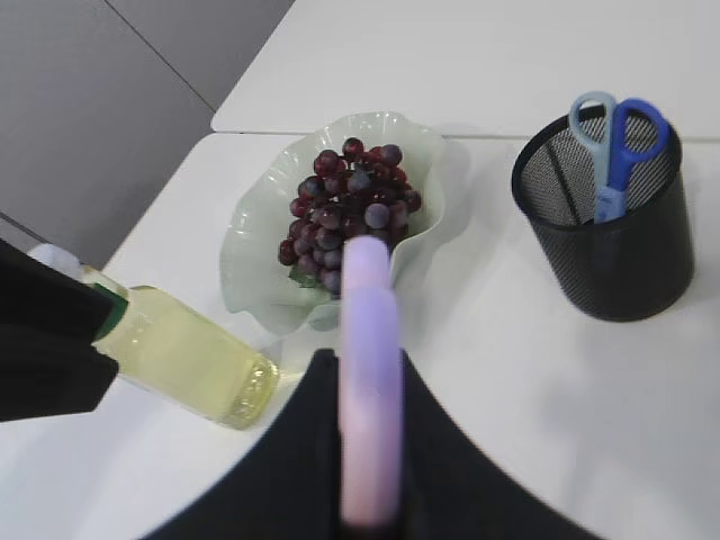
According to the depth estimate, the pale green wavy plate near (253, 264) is 20.1 in from the camera.
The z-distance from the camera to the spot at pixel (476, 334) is 15.1 in.
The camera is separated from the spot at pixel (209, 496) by 2.7 in.
